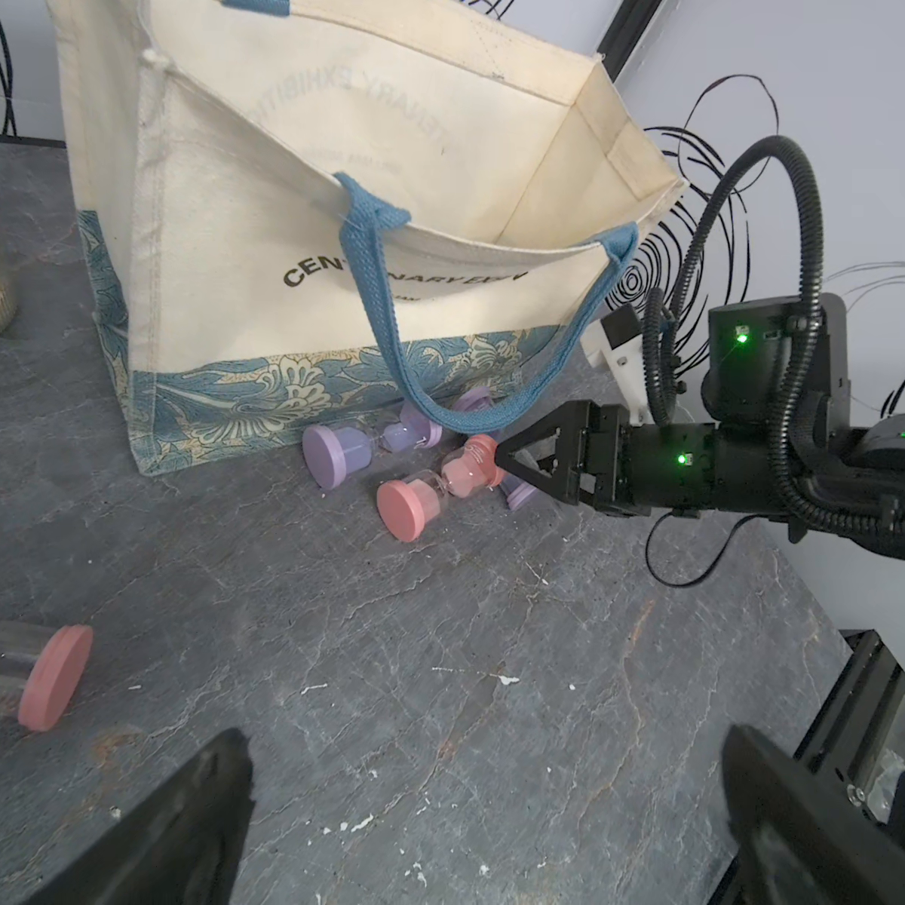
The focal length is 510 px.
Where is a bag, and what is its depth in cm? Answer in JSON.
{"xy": [305, 237], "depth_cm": 25.0}
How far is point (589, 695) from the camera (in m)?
0.39
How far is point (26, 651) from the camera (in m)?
0.22
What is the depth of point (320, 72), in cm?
31.6
